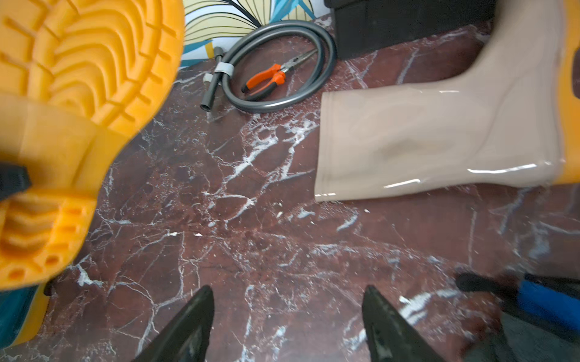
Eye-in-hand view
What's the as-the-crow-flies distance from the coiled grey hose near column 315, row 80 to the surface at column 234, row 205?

~25.2 cm

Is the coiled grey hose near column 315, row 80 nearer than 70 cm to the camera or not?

yep

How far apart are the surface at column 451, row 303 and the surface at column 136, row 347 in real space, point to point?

~42.2 cm

